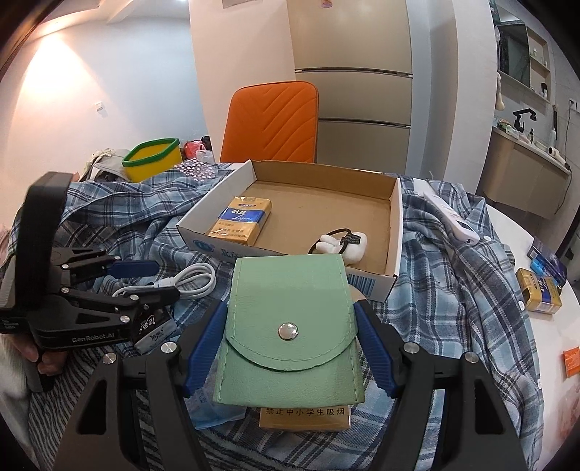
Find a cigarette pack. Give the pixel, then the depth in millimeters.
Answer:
[241, 221], 263 millimeters

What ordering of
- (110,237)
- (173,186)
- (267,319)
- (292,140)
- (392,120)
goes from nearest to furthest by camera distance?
1. (267,319)
2. (110,237)
3. (173,186)
4. (292,140)
5. (392,120)

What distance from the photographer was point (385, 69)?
2.118 ft

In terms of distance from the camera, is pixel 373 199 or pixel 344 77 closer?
pixel 373 199

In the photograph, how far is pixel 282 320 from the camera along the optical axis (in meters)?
0.110

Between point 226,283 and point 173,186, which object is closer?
point 226,283

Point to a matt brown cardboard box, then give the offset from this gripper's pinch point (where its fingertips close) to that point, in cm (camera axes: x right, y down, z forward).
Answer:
(312, 214), offset (2.9, -7.7, 16.5)

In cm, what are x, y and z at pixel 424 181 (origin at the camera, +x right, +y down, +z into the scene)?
(26.6, -12.5, 37.1)

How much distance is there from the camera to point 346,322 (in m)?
0.107

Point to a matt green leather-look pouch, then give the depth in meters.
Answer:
(290, 326), 0.106 meters

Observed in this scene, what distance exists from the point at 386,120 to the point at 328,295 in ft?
3.223

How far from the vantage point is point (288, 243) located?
10.19 inches

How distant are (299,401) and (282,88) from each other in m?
0.671

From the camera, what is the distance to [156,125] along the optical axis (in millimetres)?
2228

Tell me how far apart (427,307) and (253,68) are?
1.676 metres

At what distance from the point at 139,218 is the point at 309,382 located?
312 mm

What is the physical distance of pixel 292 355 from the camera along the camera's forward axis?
0.095 metres

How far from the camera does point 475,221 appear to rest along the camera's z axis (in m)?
0.243

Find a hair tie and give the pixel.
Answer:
[341, 241]

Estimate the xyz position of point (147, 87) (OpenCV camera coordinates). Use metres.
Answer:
(-1.791, -1.974, 1.842)
